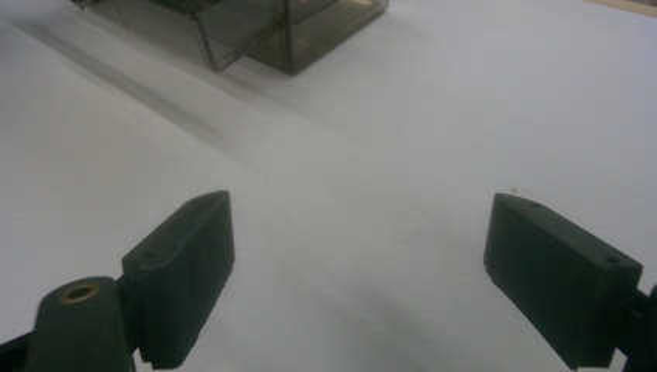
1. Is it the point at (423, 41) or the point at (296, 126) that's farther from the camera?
The point at (423, 41).
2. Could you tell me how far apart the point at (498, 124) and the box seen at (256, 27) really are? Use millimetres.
164 mm.
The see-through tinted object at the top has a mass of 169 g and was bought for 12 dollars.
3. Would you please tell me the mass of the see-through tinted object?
169 g
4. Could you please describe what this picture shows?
A robot gripper's two dark fingers are held open over a mostly bare white surface, with part of a see-through, smoky-tinted box-like object at the top.
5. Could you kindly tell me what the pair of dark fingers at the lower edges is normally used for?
Gripping and picking up objects
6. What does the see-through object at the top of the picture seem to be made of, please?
Tinted clear plastic
